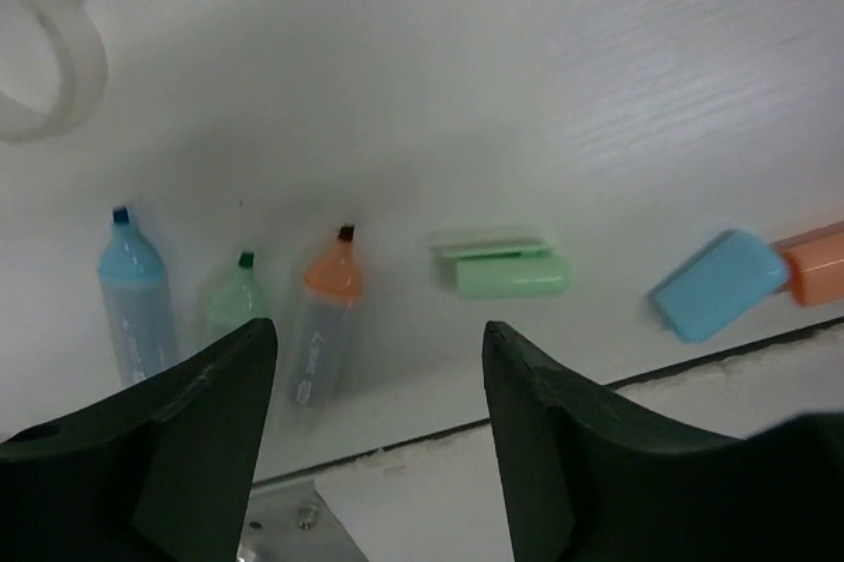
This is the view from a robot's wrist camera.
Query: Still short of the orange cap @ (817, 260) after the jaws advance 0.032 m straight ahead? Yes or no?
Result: Yes.
